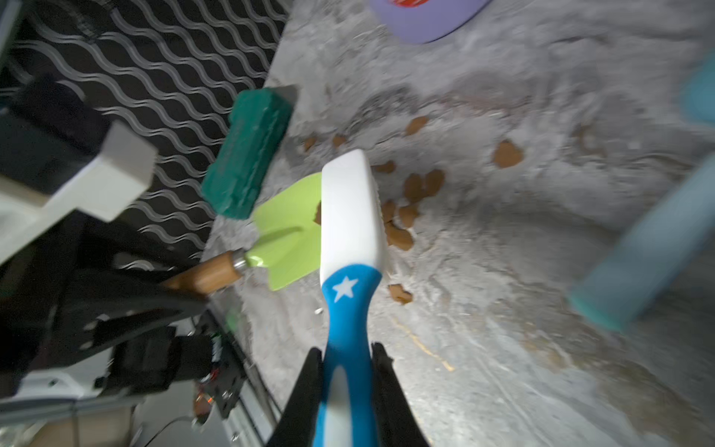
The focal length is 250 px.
What's the difference between how far the spot at pixel (587,47) is and how far the spot at pixel (622,195) is from the camera? Measure in millimeters.
33
What's the difference between how far the spot at pixel (194,403) is and how far the spot at pixel (64,275) is from the camera? Measure in millimeters.
298
The spot at pixel (165,278) is how far from the camera? Measure in millimeters.
181
Give the depth of the spot at pixel (549,52) relative to the camera. Measure in millimeters.
209
The spot at pixel (622,195) and the spot at pixel (198,278): distance? Measure in millimeters.
290
